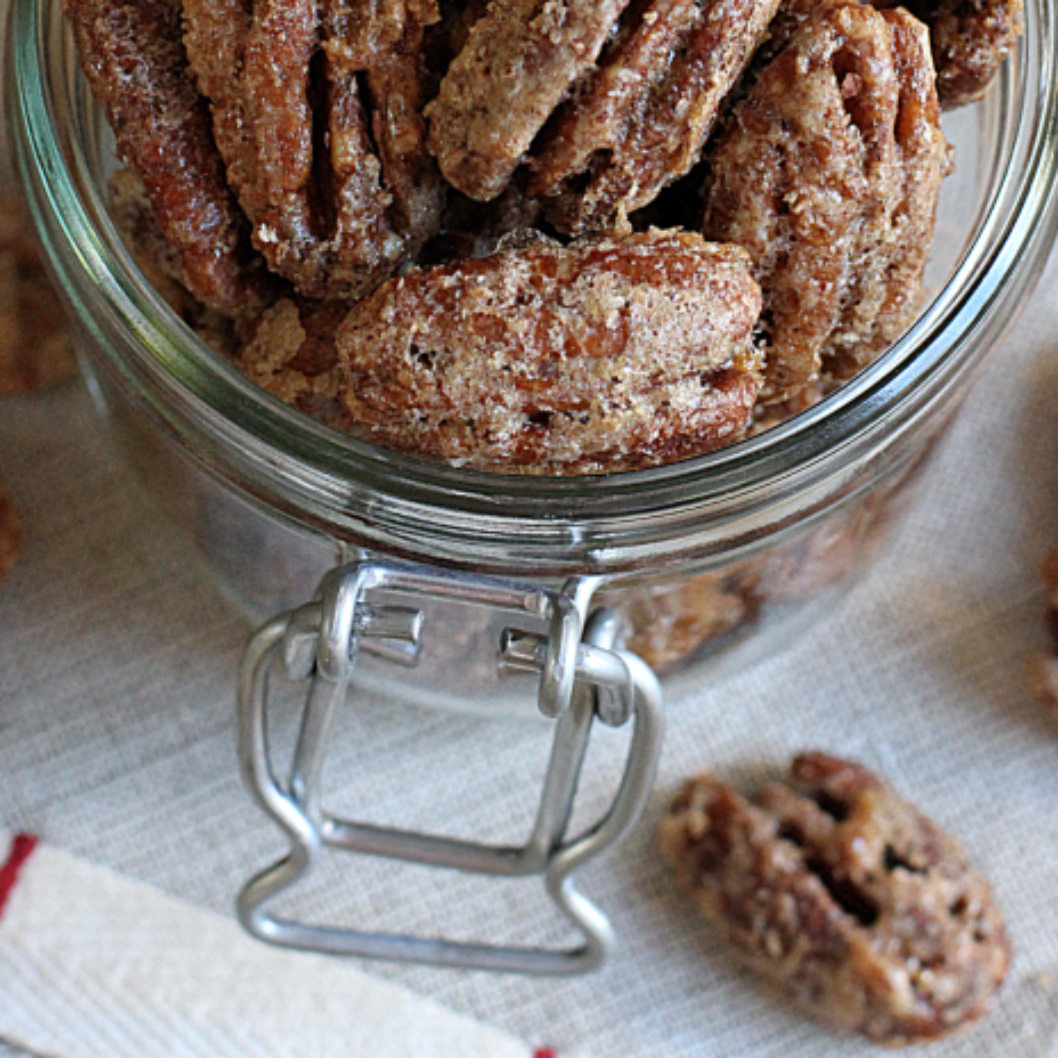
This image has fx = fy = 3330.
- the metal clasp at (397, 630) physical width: 1.5in
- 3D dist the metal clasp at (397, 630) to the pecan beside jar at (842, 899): 2.8in
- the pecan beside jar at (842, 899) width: 0.9in
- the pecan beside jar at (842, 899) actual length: 1.5in
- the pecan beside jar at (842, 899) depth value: 13.7in
